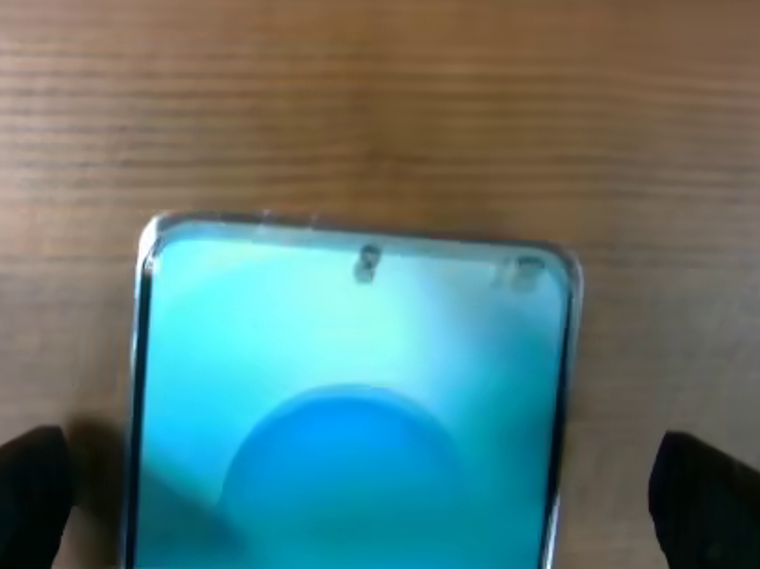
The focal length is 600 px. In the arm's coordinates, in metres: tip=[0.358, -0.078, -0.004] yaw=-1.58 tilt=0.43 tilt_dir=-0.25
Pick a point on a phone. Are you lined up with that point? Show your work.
Phone: at (356, 414)
Spot straight below the gripper: (362, 448)
Offset right in the image ≈ -0.001 m
Offset up in the image ≈ 0.006 m
Image right, in the arm's axes = (cos(yaw), sin(yaw)) = (cos(-1.58), sin(-1.58)) = (-0.009, -1.000)
Image up, in the arm's axes = (-sin(yaw), cos(yaw)) = (1.000, -0.009)
Move = offset right × image right + offset up × image up = -0.001 × (-0.009, -1.000) + 0.006 × (1.000, -0.009) = (0.006, 0.001) m
Target = tip + move = (0.358, -0.078) + (0.006, 0.001) = (0.364, -0.077) m
Distance to move = √(0.006² + 0.001²) = 0.006 m
Lined up (within 0.02 m)? 0.006 < 0.02, so yes
